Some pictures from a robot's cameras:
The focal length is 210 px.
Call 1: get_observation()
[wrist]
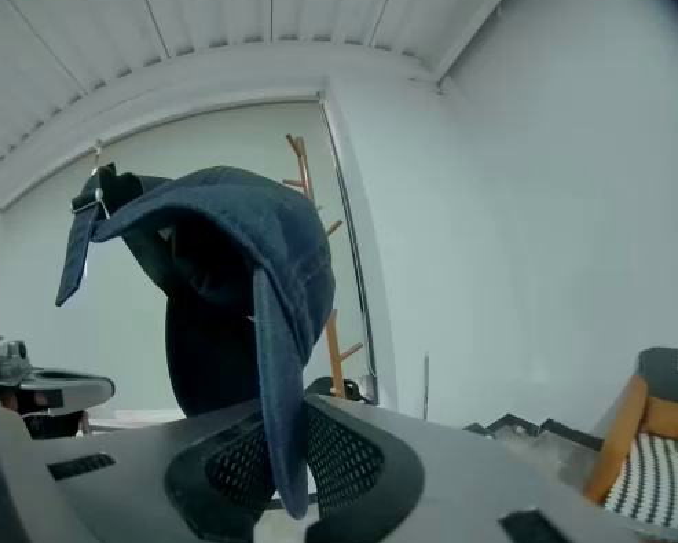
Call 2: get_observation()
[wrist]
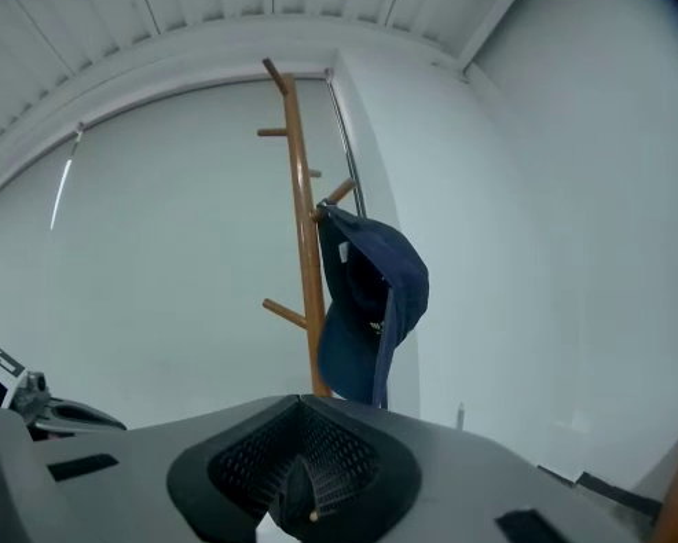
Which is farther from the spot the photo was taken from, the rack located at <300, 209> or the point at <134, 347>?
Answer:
The point at <134, 347>.
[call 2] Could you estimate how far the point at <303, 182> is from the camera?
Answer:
350 mm.
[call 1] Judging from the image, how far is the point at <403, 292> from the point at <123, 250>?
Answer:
1623 mm.
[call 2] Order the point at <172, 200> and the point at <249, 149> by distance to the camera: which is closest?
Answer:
The point at <172, 200>.
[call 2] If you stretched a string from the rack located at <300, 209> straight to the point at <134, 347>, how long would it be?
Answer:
890 mm.
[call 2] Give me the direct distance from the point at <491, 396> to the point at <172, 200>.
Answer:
1563 mm.
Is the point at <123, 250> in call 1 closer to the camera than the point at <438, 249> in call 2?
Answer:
No.
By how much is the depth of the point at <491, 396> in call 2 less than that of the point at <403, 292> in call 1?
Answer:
318 mm.
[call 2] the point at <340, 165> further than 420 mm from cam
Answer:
Yes.
